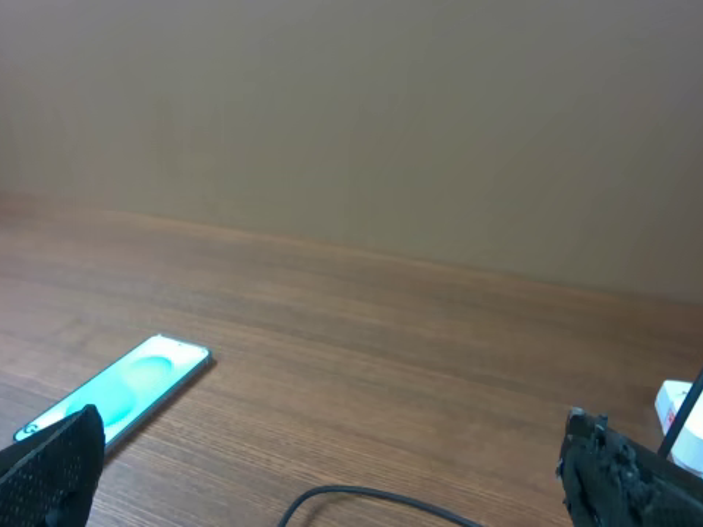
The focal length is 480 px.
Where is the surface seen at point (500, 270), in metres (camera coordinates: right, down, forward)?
(0.189, 0.009, 0.615)

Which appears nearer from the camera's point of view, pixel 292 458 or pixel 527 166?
pixel 292 458

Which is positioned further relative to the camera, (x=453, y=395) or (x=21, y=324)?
(x=21, y=324)

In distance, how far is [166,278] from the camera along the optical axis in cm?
55.1

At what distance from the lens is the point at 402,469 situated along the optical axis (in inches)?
12.63

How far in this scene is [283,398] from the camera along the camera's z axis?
37.7 centimetres

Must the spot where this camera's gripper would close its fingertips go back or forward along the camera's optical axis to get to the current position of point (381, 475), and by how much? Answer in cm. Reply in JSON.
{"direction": "forward", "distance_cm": 22.1}

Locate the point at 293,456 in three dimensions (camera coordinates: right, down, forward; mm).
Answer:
(-40, 133, 325)

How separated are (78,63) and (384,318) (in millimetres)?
585

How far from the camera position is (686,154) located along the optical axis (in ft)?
1.66

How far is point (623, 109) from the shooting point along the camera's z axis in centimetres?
50.7

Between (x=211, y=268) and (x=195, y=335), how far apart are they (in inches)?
5.84

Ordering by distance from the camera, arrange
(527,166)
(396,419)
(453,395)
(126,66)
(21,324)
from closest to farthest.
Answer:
(396,419) → (453,395) → (21,324) → (527,166) → (126,66)

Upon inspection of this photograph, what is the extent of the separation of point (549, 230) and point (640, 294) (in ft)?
0.42

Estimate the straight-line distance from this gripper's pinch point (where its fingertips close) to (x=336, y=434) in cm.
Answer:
26.7

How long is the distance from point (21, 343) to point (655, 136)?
662mm

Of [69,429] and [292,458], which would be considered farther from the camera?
[292,458]

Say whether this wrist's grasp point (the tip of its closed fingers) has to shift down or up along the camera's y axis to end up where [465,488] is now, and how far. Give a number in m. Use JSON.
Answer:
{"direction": "down", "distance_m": 0.112}

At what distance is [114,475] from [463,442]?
0.784 ft

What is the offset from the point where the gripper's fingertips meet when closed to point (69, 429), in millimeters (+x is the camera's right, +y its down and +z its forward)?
(-46, -5, -14)

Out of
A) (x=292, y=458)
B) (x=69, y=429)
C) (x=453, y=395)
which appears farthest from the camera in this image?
(x=453, y=395)

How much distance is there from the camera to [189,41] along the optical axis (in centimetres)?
61.3

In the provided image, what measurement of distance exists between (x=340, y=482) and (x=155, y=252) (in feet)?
1.39

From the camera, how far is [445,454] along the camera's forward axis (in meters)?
0.34

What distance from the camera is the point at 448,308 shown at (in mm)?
518

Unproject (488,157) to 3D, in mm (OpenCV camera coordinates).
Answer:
(161, -125, 565)

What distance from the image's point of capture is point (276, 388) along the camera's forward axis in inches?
15.24
